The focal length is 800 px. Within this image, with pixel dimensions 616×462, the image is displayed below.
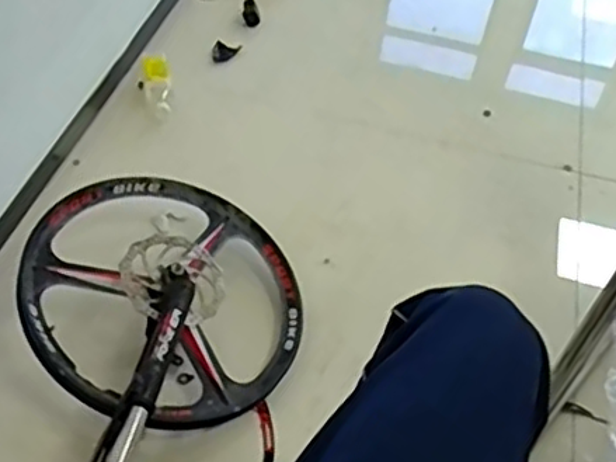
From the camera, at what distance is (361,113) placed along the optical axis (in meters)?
1.625

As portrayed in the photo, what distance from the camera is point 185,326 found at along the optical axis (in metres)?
1.091

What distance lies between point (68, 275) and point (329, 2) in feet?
3.397

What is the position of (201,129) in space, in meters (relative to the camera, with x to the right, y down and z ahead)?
(-0.199, -0.188, 1.489)

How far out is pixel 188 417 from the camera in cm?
104.8

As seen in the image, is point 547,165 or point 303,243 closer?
point 303,243

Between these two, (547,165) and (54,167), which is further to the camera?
(547,165)

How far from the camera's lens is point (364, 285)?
4.222 feet

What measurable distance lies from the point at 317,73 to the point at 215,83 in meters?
0.223

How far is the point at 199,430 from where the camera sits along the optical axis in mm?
1102

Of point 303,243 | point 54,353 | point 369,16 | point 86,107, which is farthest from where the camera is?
point 369,16

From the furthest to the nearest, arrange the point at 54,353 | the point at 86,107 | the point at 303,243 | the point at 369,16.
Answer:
the point at 369,16, the point at 86,107, the point at 303,243, the point at 54,353

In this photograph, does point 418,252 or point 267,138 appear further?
point 267,138

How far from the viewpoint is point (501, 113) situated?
5.517ft

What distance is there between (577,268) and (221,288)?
2.032 ft

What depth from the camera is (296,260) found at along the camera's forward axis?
4.221ft

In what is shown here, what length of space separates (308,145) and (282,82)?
221 millimetres

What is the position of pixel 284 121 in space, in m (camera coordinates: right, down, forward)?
(-0.047, -0.214, 1.566)

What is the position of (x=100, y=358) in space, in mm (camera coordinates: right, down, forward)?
(-323, 199, 1238)

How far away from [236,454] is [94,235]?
1.306ft

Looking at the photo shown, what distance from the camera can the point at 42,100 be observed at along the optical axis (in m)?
1.372

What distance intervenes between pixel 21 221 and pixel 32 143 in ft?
0.435

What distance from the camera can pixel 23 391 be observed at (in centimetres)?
110.5
